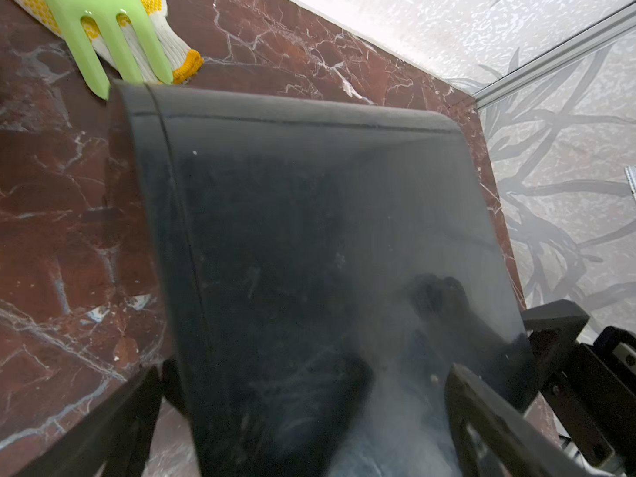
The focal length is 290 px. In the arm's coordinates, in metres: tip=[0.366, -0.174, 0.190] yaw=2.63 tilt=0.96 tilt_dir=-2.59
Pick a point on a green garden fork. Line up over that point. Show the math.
Green garden fork: pixel (103, 23)
Spot straight below the gripper: (301, 381)
Error right in the picture: about -0.093 m
Error up in the picture: about 0.240 m
Picture right, in the arm's axes = (cos(yaw), sin(yaw)) = (cos(2.63), sin(2.63)) = (-0.872, 0.490)
Picture up, in the arm's axes = (-sin(yaw), cos(yaw)) = (-0.490, -0.872)
Move = error right * picture right + error up * picture up = -0.093 * (-0.872, 0.490) + 0.240 * (-0.490, -0.872) = (-0.037, -0.255) m
New position = tip + move = (0.366, -0.174) + (-0.037, -0.255) = (0.329, -0.429) m
Length of the move = sqrt((-0.037)^2 + (-0.255)^2) = 0.258 m
Lined up before the move (within 0.02 m)? 0.258 >= 0.02, so no
